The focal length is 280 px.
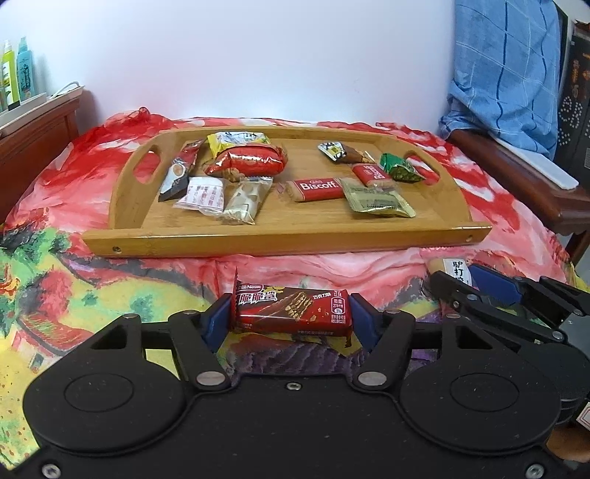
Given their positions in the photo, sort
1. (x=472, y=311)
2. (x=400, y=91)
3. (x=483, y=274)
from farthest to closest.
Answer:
(x=400, y=91) > (x=483, y=274) > (x=472, y=311)

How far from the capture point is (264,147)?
0.27 metres

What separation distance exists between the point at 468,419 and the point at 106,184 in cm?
38.5

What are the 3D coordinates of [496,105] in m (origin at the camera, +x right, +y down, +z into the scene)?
(0.539, -0.335, 0.521)

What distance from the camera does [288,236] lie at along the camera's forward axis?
20.1 cm

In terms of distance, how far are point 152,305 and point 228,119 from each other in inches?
18.33

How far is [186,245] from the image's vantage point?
0.20 m

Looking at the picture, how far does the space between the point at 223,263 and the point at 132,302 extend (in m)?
0.08

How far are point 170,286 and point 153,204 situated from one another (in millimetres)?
100

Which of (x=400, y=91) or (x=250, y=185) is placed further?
(x=400, y=91)

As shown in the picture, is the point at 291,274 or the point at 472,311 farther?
the point at 291,274

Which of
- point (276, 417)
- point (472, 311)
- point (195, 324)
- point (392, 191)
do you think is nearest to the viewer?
point (276, 417)

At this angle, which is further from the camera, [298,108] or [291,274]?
[298,108]

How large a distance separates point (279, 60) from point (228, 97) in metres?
0.15

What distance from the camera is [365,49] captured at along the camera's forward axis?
53.2 cm

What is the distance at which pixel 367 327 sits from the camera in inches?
4.24

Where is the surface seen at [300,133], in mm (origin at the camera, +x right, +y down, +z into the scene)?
(11, -151, 402)

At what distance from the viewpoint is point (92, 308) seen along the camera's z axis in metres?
0.16

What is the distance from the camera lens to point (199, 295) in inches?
7.22

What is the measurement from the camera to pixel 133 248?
18.8cm

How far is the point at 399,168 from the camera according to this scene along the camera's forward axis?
0.992 ft

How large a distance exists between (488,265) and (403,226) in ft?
0.38

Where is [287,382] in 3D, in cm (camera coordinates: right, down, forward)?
(-0.2, 3.7, 6.0)
